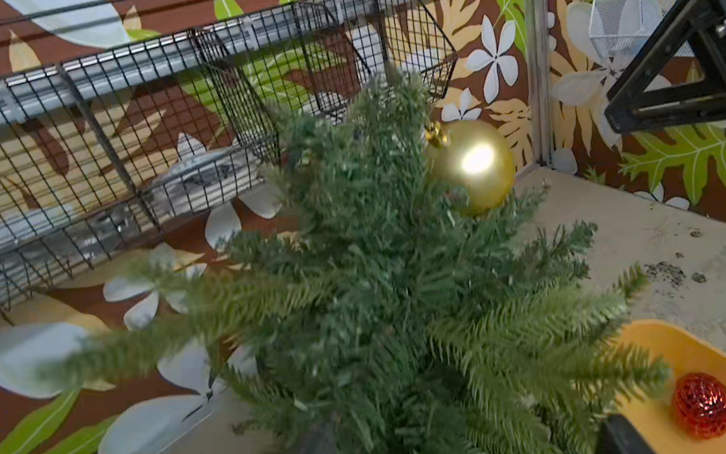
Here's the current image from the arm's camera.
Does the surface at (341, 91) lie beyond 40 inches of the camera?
no
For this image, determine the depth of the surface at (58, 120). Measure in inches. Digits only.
19.2
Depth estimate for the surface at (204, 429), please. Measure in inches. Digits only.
24.4
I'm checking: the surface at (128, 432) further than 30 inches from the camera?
no
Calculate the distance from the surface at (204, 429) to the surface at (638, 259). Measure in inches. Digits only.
24.1
